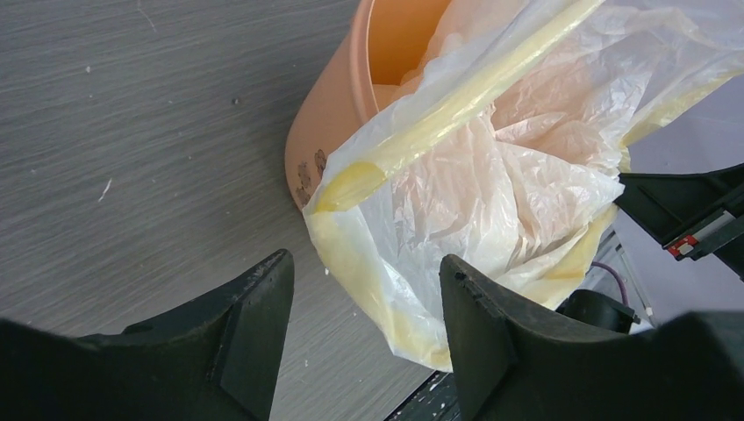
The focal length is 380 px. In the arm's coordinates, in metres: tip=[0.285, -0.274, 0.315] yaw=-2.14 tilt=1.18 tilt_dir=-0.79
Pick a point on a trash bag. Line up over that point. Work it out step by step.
Trash bag: at (474, 175)
Where the gripper would land: (352, 261)
Gap right in the image ≈ 0.102 m
Gap up in the image ≈ 0.065 m
Image right, in the arm's axes = (cos(yaw), sin(yaw)) = (cos(-2.14), sin(-2.14)) = (-0.539, -0.842)
Image up, in the arm's axes = (-sin(yaw), cos(yaw)) = (0.842, -0.539)
Move = gap right * image right + gap up * image up = 0.102 * (-0.539, -0.842) + 0.065 * (0.842, -0.539) = (0.000, -0.121) m
New position = tip + move = (0.285, -0.274) + (0.000, -0.121) = (0.285, -0.395) m
Length of the move = sqrt(0.000^2 + (-0.121)^2) = 0.121 m
Lined up before the move (within 0.02 m)? 0.121 >= 0.02, so no
